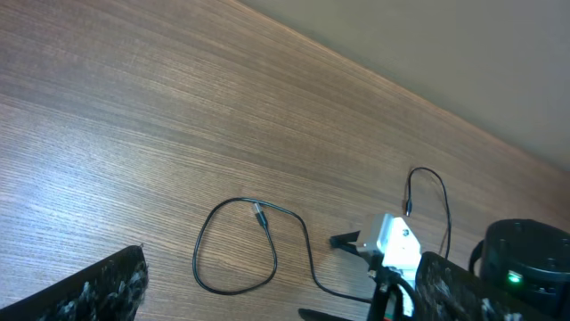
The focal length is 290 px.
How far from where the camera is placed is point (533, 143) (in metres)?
0.623

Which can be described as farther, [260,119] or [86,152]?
[260,119]

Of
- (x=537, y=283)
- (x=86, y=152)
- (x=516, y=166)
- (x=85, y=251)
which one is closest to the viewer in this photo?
(x=537, y=283)

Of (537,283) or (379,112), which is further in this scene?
(379,112)

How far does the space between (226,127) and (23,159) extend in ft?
0.709

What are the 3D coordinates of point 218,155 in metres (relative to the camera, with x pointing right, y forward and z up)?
(-0.086, 0.371, 0.007)

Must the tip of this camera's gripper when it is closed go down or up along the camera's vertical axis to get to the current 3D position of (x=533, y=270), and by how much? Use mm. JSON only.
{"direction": "down", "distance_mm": 38}

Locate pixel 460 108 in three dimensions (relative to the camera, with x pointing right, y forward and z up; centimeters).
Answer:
(35.1, 57.6, 10.6)

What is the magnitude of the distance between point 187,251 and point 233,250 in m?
0.053

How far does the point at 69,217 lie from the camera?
293mm

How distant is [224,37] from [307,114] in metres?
0.167

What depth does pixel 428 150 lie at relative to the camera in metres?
0.521

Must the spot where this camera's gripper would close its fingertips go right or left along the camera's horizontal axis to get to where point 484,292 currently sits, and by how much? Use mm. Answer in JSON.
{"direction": "right", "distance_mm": 47}

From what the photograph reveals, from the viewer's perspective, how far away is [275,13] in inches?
18.54

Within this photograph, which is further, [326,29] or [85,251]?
[326,29]

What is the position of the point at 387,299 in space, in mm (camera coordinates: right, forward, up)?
(93, 259, -125)

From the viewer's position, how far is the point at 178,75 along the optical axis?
1.254 ft

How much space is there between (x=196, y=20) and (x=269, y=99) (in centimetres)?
15.6

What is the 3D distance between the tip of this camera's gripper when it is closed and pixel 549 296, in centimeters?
20.5

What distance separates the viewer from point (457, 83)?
523mm

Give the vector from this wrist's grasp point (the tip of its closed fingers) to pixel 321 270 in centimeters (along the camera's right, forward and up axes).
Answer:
(4.9, 28.4, -11.0)

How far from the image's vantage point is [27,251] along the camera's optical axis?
0.895ft

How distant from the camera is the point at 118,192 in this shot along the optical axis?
0.316 m

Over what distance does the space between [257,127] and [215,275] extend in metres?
0.196

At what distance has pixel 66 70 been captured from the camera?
0.332m

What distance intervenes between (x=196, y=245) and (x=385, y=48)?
1.405 ft

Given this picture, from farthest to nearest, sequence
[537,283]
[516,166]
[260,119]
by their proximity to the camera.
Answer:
[516,166], [260,119], [537,283]
